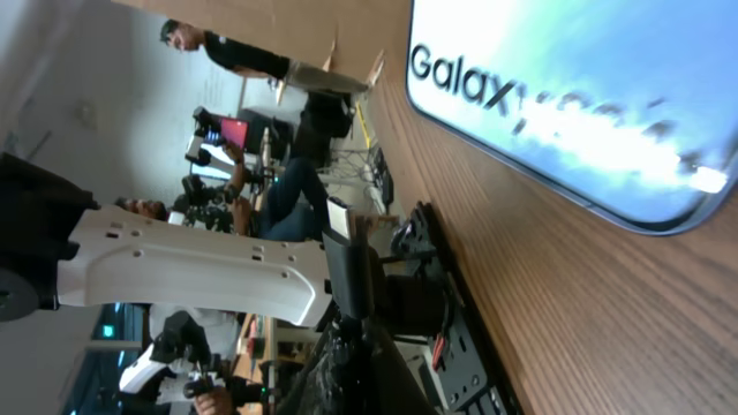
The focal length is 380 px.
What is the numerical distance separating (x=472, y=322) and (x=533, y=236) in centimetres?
10.8

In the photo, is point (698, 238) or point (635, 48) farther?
point (698, 238)

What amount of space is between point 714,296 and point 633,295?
4.4 centimetres

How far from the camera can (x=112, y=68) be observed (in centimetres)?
352.3

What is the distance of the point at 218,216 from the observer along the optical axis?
6.715 ft

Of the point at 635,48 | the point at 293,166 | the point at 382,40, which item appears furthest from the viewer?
the point at 293,166

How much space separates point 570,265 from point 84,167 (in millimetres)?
4553

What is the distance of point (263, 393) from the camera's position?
4.196 feet

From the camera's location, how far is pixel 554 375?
295 millimetres

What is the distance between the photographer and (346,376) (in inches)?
2.62

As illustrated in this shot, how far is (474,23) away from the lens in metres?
0.07

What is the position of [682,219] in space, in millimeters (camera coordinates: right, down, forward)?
(45, 2, 52)

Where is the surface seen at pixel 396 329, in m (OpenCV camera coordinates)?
(0.030, 0.120, 0.365)

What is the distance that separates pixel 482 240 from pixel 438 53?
0.35m

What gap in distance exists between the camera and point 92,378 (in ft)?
13.97

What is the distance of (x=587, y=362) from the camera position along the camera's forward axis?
0.891 feet

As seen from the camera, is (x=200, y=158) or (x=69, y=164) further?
(x=69, y=164)

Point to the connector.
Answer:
(349, 268)
